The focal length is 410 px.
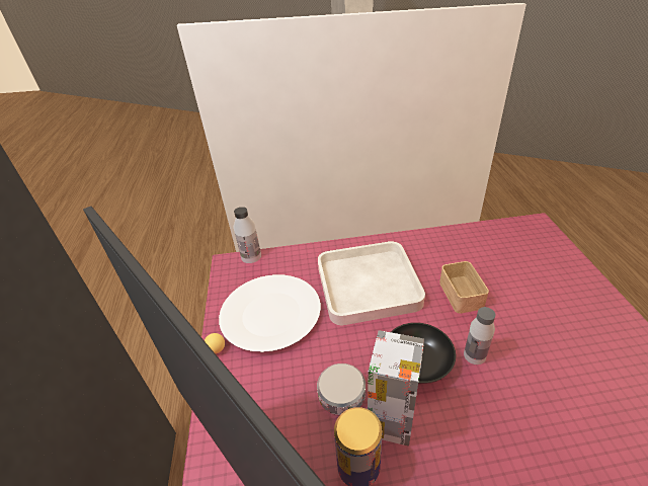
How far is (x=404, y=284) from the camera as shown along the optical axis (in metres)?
0.93

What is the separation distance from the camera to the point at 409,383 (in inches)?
21.43

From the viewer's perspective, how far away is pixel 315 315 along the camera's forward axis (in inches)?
33.92

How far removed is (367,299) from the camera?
0.90m

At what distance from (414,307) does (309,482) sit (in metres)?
0.68

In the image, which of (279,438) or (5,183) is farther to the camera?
(5,183)

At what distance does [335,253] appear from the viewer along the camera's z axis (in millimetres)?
997

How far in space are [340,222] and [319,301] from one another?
63.2cm

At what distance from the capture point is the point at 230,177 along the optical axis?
132.3 centimetres

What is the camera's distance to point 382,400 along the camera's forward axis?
591 millimetres

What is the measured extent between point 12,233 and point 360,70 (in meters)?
0.91

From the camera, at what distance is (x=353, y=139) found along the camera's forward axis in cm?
128.9

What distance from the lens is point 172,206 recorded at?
9.192 ft

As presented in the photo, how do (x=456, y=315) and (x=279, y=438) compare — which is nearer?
(x=279, y=438)

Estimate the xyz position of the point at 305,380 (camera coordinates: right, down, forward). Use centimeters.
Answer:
(-3.4, 25.4, 76.3)

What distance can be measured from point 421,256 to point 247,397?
2.668 feet

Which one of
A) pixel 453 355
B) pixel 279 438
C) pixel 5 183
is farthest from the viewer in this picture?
pixel 5 183

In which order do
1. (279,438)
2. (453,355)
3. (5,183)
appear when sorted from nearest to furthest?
1. (279,438)
2. (453,355)
3. (5,183)

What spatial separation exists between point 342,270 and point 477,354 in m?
0.36

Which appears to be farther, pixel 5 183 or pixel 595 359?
pixel 5 183

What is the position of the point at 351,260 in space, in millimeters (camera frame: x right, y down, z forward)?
(69, 44, 1005)

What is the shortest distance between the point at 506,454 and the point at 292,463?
0.56 m

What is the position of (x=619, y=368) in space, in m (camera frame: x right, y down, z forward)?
(0.548, 0.232, 0.729)
